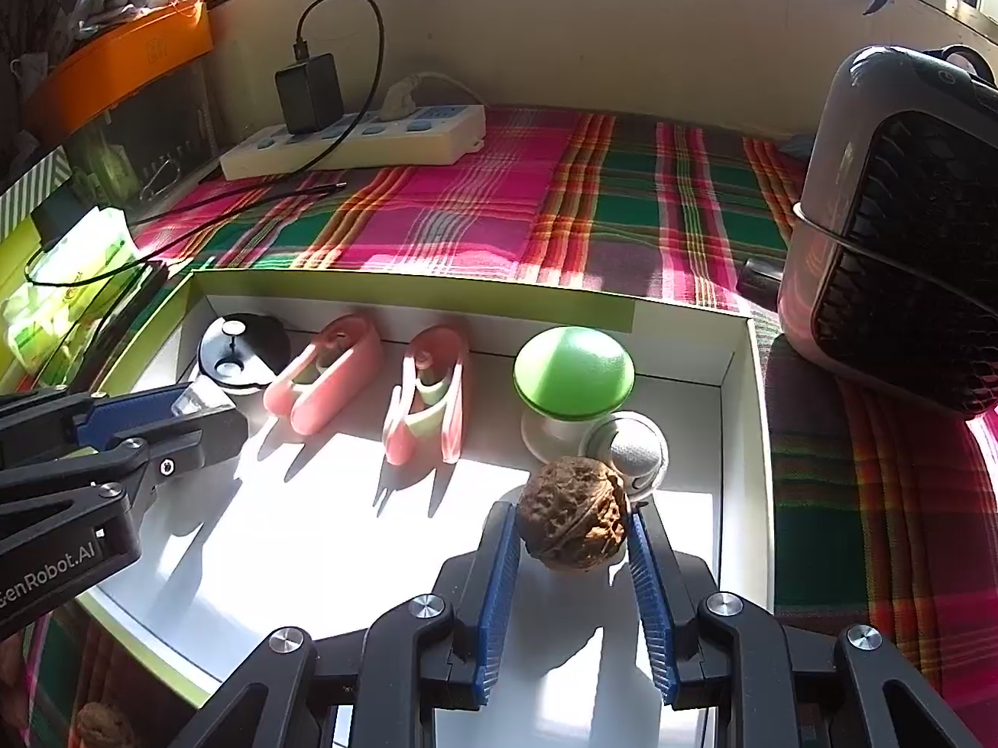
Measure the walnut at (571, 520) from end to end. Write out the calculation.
True span ≈ 2.8 cm
Opposite edges: (570, 568), (574, 457)
Span in pixels = √((574 - 570)² + (568 - 457)²) = 111 px
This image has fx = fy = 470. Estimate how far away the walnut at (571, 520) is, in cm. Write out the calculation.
Distance = focal length × true span / span in pixels = 470 × 2.8 / 111 = 11.9 cm
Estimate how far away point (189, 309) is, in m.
0.167
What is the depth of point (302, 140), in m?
0.303
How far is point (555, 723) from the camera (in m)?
0.100
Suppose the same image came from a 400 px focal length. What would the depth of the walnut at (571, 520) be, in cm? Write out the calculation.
Distance = focal length × true span / span in pixels = 400 × 2.8 / 111 = 10.1 cm
